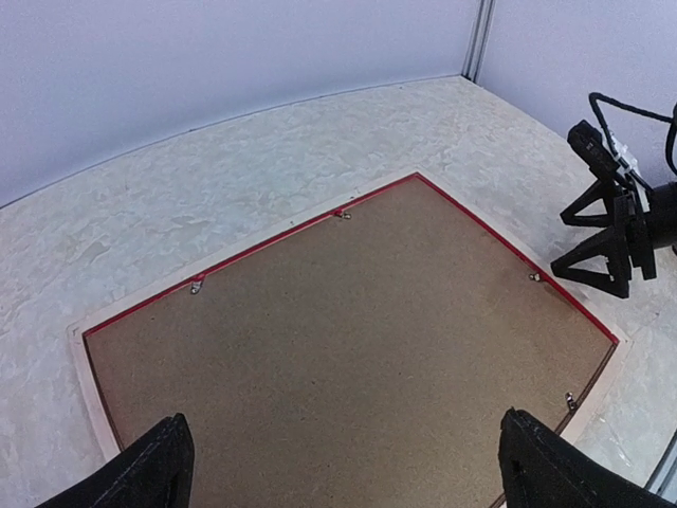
<question>What is the distance between the camera and the spot at column 388, row 97?
1. 36.1 centimetres
2. 63.9 centimetres</question>
<answer>2. 63.9 centimetres</answer>
<question>How far away from the viewer does the spot at column 261, row 264 sit?
1. 75.0 centimetres
2. 35.0 centimetres
3. 345.3 centimetres
4. 161.0 centimetres</question>
<answer>2. 35.0 centimetres</answer>
<question>The spot at column 201, row 197 is how far from the camera?
1. 25.7 centimetres
2. 42.5 centimetres
3. 70.2 centimetres</question>
<answer>2. 42.5 centimetres</answer>
<question>Please report the distance between the lens and the spot at column 239, row 248.
1. 35.1 centimetres
2. 60.8 centimetres</question>
<answer>1. 35.1 centimetres</answer>
<question>What's the depth of the spot at column 135, row 396 in this frame?
1. 80.4 centimetres
2. 44.7 centimetres
3. 24.9 centimetres</question>
<answer>3. 24.9 centimetres</answer>
<question>What's the camera depth reading for the spot at column 256, row 292?
1. 32.5 centimetres
2. 6.9 centimetres
3. 15.0 centimetres
4. 70.7 centimetres</question>
<answer>1. 32.5 centimetres</answer>
<question>Say the depth of the spot at column 627, row 419.
1. 16.6 centimetres
2. 25.3 centimetres
3. 38.6 centimetres
4. 10.9 centimetres</question>
<answer>2. 25.3 centimetres</answer>
